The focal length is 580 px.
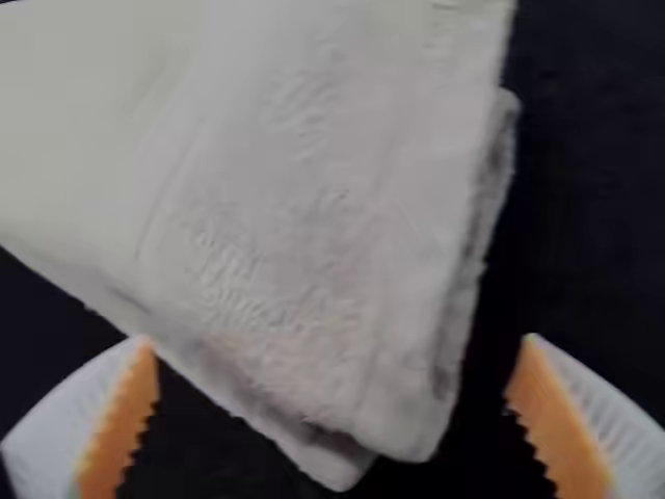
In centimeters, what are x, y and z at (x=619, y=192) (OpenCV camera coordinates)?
(6.2, -1.5, 11.2)

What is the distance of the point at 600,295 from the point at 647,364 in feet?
0.06

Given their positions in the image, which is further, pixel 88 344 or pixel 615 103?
pixel 88 344

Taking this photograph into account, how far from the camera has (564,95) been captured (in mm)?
122

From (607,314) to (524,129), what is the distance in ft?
0.15

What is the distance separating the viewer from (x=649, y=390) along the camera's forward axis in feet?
0.33

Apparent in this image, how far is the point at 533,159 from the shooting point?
12.1cm

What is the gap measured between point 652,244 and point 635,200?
0.01 meters

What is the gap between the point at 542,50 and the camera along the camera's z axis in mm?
126

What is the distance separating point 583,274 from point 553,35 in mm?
62

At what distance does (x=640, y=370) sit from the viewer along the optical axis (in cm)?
10.2

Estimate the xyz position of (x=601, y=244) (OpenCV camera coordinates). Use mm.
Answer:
(56, -4, 111)

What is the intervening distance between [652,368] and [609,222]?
1.31 inches

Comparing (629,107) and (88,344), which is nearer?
(629,107)

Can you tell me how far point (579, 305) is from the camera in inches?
4.35

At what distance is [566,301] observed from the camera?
0.367 ft

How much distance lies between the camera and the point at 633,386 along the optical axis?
10.1 centimetres

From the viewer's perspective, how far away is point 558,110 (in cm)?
12.2

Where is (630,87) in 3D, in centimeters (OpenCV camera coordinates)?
(7.0, -4.2, 11.5)
